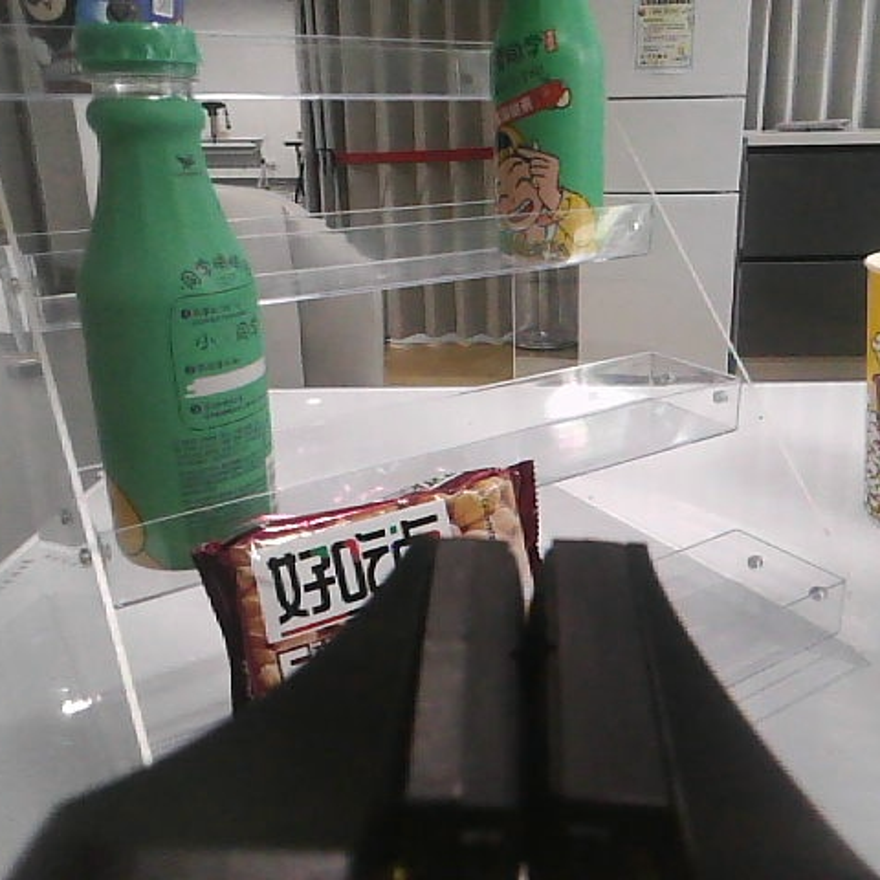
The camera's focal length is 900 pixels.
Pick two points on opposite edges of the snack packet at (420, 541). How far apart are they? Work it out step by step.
True size ≈ 14.0 cm
Edges: (220, 624), (536, 495)
Size in pixels = √((536 − 220)² + (624 − 495)²) = 341 px
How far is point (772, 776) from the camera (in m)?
0.075
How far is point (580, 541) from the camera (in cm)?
11.0
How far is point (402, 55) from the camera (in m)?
0.494
